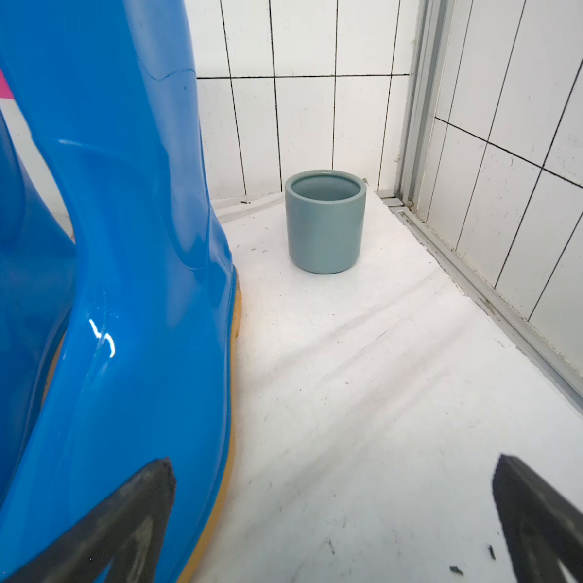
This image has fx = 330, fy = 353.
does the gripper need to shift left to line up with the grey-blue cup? Yes
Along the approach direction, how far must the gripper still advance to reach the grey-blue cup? 8.7 inches
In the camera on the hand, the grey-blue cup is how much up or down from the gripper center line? Up: 1.0 inches
